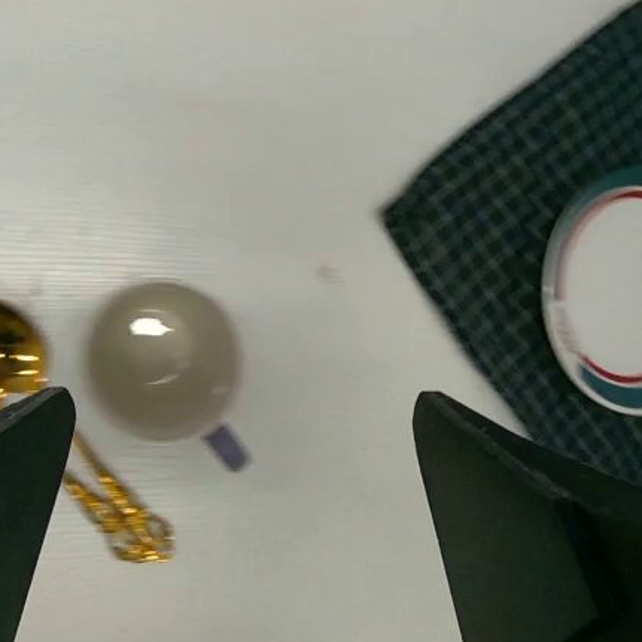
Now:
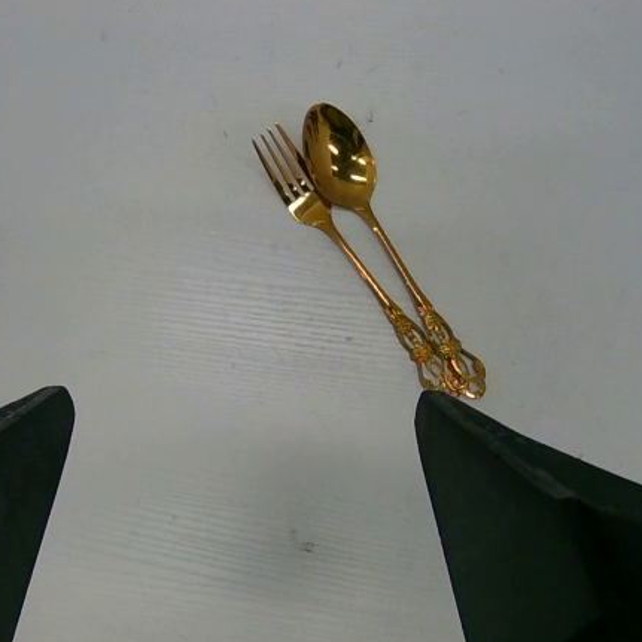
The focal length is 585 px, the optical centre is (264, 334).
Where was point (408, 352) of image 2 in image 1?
[97, 525]
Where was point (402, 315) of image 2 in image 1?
[86, 491]
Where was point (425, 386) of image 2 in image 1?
[117, 554]
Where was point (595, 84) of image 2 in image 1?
[261, 244]
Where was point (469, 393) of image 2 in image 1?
[159, 558]
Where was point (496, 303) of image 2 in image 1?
[178, 466]
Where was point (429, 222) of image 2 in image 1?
hidden
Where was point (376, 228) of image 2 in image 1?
hidden
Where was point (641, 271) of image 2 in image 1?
[303, 420]
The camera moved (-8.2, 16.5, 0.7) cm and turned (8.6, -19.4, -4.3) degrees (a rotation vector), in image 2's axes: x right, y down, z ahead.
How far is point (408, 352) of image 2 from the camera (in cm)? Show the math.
Same point in image 1: (97, 525)
Lens distortion: small
With the camera's turn undone = (97, 525) rotated by (-8.6, 19.4, 4.3) degrees = (278, 612)
Disparity in y = 612 − 352 = 260 px
Pixels from centre = 612 − 334 = 278 px
Depth = (focal length × move down − pixels from centre × move ahead) / disparity = (585 × 16.5 − 278 × 0.7) / 260 = (9652.5 − 194.6) / 260 = 9457.9 / 260 = 36.4 cm
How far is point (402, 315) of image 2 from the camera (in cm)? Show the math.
Same point in image 1: (86, 491)
Lens distortion: small
With the camera's turn undone = (86, 491) rotated by (-8.6, 19.4, 4.3) degrees = (271, 574)
Disparity in y = 574 − 315 = 259 px
Pixels from centre = 574 − 334 = 240 px
Depth = (focal length × move down − pixels from centre × move ahead) / disparity = (585 × 16.5 − 240 × 0.7) / 259 = (9652.5 − 168) / 259 = 9484.5 / 259 = 36.6 cm
